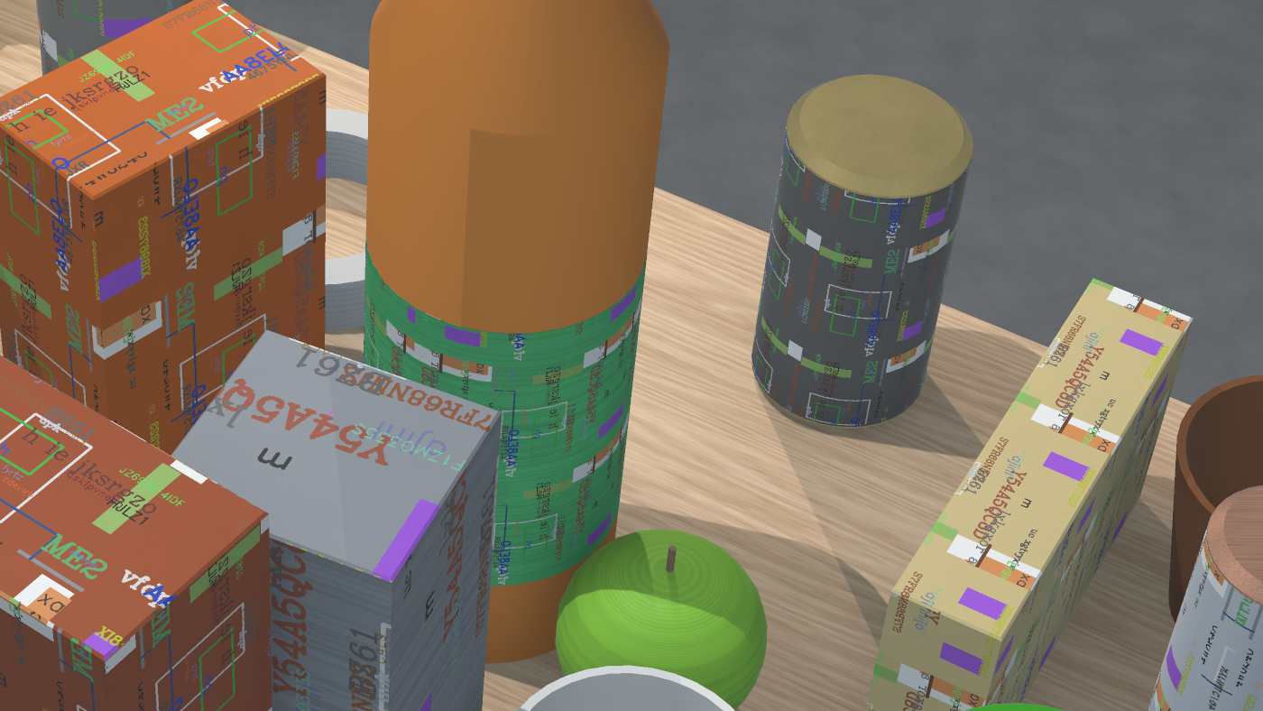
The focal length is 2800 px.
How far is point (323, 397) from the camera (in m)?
0.758
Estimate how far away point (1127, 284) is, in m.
2.377
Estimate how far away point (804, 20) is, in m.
2.609
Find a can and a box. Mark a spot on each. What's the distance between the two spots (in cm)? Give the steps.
Can: pixel (859, 249), depth ≈ 97.9 cm
Box: pixel (162, 216), depth ≈ 89.9 cm
Offset across the image ≈ 23.0 cm
Depth offset = 97.9 - 89.9 = 8.0 cm
Total distance = √(offset across the image² + depth offset²) = √(23.0² + 8.0²) = 24.4 cm
